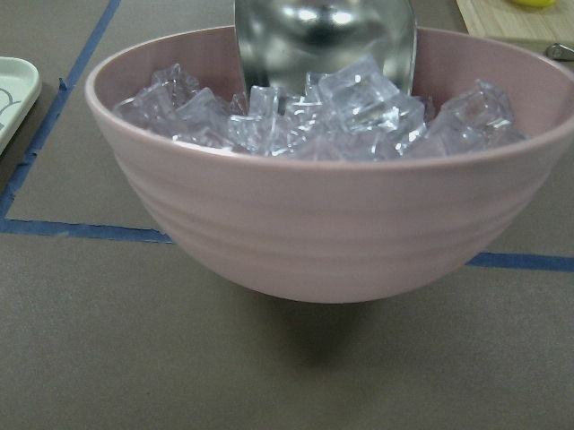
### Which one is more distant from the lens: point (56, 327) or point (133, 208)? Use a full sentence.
Of the pair point (56, 327) and point (133, 208), the one farther out is point (133, 208).

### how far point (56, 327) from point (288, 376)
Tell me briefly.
The 3D distance between point (56, 327) and point (288, 376) comes to 12.4 cm.

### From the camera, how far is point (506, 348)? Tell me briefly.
The range from the camera to point (506, 348) is 22.3 cm.

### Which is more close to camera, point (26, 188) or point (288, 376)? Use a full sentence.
Between point (26, 188) and point (288, 376), the lens is nearest to point (288, 376).

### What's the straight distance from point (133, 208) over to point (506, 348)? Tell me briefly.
The Euclidean distance from point (133, 208) to point (506, 348) measures 23.1 cm.

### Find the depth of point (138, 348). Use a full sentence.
The distance between the camera and point (138, 348) comes out to 21.4 cm.

